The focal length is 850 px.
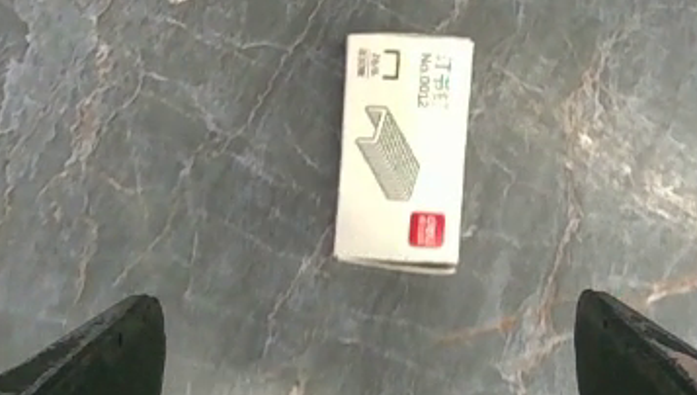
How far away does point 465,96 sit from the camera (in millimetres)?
202

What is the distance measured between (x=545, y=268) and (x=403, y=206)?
4.4 cm

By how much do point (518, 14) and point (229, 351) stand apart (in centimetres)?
11.5

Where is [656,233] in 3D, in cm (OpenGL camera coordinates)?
(7.9, -0.9, -21.5)

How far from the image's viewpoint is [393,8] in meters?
0.219

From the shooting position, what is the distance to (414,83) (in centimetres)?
20.2

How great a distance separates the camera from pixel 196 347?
0.735 feet

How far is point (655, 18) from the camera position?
0.701 ft

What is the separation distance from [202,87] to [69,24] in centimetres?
3.9

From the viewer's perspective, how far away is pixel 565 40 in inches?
8.48

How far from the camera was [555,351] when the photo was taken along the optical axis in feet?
0.712

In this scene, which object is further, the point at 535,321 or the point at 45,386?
the point at 535,321

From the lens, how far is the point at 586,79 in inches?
8.47

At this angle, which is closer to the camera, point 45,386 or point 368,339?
point 45,386

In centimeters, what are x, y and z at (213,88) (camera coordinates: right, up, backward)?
(-3.5, 2.8, -22.2)

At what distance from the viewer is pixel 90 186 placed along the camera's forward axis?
225 mm

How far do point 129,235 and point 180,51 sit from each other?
5.0 centimetres

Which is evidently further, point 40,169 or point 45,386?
point 40,169

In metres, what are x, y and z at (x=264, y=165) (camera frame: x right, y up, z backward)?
(-0.022, 0.008, -0.222)

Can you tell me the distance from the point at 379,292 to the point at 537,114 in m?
0.061

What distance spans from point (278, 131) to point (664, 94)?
10.0 cm
